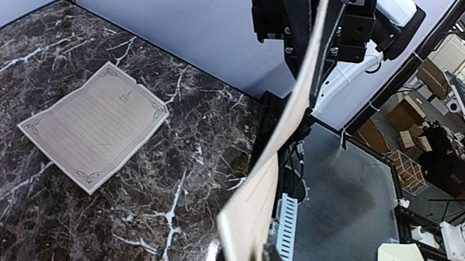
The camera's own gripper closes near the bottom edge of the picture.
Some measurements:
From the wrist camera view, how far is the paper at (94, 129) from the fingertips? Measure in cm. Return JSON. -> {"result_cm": 43.9}
